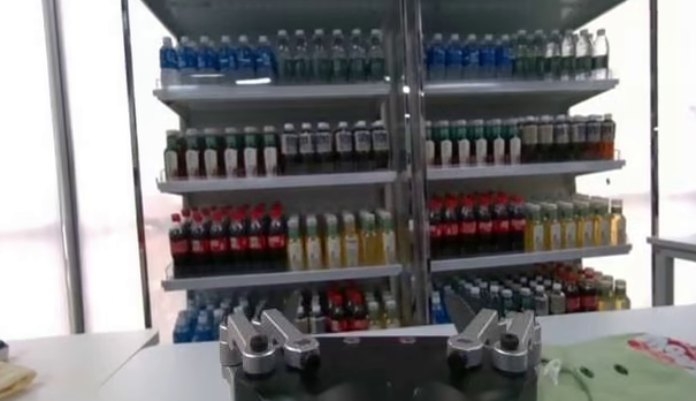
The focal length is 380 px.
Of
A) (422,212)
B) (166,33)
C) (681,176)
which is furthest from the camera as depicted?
(681,176)

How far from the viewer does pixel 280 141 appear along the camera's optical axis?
1417mm

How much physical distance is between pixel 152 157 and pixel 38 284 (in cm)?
97.0

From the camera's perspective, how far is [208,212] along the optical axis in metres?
1.448

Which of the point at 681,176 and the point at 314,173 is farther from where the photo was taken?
the point at 681,176

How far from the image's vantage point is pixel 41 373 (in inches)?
21.22

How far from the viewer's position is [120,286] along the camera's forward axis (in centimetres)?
188.6

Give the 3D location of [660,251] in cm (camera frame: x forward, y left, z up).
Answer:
(134.2, -113.7, -18.5)

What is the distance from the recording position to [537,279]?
160.2cm

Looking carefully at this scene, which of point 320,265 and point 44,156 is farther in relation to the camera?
point 44,156

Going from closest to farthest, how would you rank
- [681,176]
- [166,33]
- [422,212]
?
[422,212] < [166,33] < [681,176]

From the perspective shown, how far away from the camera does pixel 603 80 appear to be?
60.05 inches

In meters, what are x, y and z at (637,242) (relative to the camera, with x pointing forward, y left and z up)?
(1.930, -1.513, -0.218)

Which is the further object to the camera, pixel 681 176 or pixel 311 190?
pixel 681 176

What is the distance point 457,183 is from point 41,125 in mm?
1971

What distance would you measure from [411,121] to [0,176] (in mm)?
1900

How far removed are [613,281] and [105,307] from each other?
2345mm

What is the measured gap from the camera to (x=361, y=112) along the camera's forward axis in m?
1.613

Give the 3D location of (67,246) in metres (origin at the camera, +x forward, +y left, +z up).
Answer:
(1.780, 1.328, -0.215)

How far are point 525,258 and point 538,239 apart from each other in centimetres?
11.3

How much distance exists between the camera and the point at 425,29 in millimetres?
1707

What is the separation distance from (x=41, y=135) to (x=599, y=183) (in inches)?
103.48

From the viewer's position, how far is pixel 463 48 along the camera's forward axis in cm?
150.9
